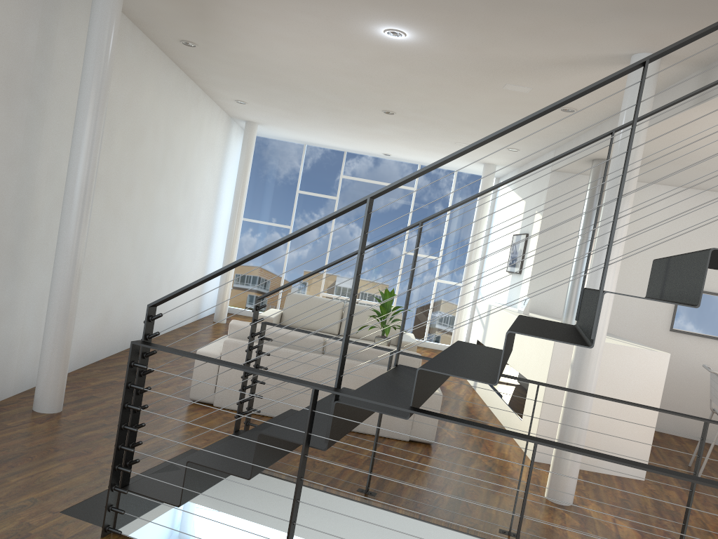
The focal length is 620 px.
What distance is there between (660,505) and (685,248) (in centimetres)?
280

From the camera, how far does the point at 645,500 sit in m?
3.65

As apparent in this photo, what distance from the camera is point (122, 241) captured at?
15.4ft

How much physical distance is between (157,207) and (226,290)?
2.19 meters

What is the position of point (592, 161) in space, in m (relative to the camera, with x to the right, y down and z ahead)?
(1.92, -1.02, 5.11)

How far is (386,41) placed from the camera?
370cm

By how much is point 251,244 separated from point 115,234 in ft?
12.7

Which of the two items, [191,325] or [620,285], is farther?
[191,325]

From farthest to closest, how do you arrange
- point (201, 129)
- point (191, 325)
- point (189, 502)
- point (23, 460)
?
point (189, 502), point (191, 325), point (201, 129), point (23, 460)

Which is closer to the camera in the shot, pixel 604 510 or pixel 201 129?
pixel 604 510

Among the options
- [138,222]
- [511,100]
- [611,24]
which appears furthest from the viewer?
[138,222]

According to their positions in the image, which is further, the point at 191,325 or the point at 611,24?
the point at 191,325

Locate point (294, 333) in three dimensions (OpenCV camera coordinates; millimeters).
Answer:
(-415, 305, 4018)

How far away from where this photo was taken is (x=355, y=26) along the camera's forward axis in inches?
140

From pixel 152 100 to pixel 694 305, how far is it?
4253 mm

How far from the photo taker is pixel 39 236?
138 inches

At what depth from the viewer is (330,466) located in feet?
10.8

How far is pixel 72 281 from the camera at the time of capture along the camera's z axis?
10.9 feet

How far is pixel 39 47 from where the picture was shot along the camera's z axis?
319 cm

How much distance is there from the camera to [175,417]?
366 centimetres

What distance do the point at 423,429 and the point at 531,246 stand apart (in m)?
2.82

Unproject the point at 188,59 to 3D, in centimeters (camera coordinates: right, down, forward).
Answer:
(-136, -180, 494)

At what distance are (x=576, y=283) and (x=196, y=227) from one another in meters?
3.90
